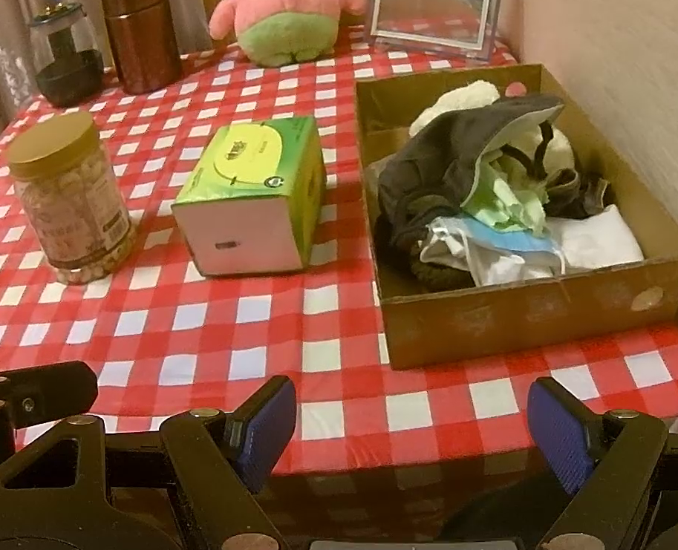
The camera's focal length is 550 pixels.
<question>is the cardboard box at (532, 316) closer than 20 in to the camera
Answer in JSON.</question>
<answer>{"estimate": true}</answer>
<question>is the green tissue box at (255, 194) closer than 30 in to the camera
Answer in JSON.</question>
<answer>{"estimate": true}</answer>
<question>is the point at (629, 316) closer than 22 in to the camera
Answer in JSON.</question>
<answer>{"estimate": true}</answer>
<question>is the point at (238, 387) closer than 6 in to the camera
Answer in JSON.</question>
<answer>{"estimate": false}</answer>
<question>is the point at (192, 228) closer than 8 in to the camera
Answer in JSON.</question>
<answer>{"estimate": false}</answer>
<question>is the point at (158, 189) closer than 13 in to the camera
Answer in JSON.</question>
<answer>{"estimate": false}</answer>
